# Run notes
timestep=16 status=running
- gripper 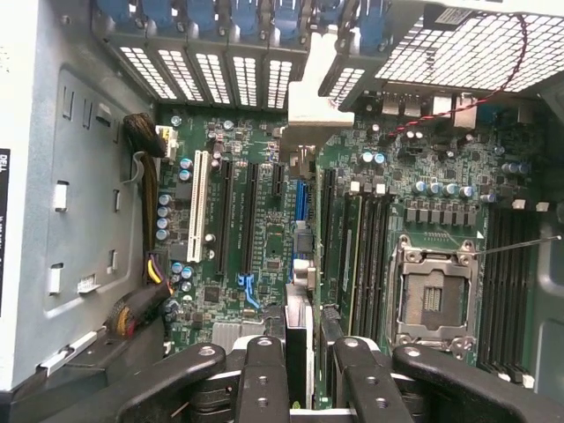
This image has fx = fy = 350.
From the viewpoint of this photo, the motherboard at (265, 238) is 281mm away.
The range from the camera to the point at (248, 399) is 77mm.
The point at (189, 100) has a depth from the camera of 265mm.
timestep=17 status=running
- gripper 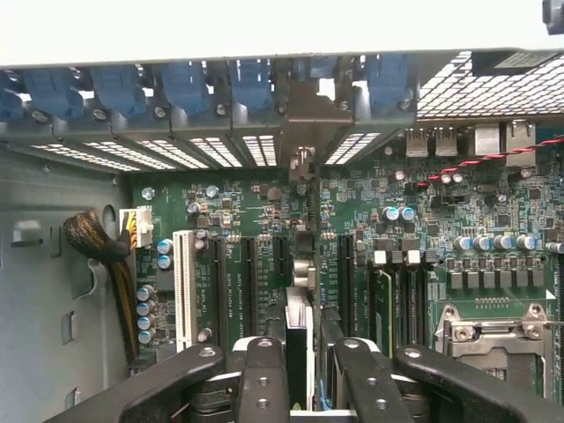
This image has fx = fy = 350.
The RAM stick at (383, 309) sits 198mm from the camera.
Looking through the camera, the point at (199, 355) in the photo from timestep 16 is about 100mm away.
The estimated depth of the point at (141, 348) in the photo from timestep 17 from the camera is 223mm.
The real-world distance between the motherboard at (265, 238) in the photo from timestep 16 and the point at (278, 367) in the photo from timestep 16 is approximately 189mm.
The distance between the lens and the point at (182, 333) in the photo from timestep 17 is 211mm.
